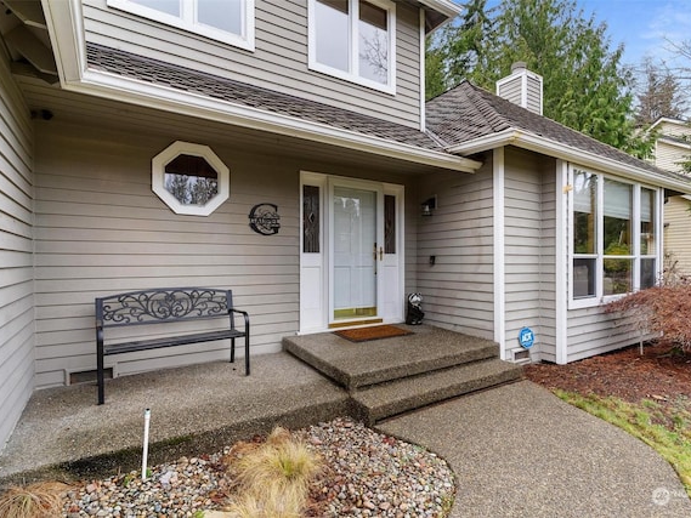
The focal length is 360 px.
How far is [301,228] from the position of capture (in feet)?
15.2

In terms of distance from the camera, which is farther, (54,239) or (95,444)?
(54,239)

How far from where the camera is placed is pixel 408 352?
3898 millimetres

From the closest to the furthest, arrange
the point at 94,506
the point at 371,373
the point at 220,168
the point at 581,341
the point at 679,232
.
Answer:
the point at 94,506 → the point at 371,373 → the point at 220,168 → the point at 581,341 → the point at 679,232

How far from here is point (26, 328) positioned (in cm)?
297

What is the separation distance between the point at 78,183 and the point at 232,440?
8.93 ft

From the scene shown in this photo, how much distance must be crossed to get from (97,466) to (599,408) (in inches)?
160

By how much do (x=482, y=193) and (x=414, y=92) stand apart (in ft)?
6.39

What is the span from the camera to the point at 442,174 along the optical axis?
516cm

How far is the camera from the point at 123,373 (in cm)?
360

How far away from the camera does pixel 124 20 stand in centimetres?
355

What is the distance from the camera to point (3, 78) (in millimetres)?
2317

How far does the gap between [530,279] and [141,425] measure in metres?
4.46

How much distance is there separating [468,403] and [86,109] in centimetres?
426

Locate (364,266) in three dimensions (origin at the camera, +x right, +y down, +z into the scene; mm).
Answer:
(286, 103, 5217)

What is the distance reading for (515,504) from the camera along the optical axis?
2.09m

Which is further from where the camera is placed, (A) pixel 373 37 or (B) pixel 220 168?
(A) pixel 373 37

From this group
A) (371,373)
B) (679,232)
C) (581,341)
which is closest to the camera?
(371,373)

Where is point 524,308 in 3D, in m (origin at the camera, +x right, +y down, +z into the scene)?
(2.29, 0.64, 4.61)

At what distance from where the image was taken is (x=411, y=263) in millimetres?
5599

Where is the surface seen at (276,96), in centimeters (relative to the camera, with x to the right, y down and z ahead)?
(-77, -183, 410)

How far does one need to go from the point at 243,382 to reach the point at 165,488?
1.22 m
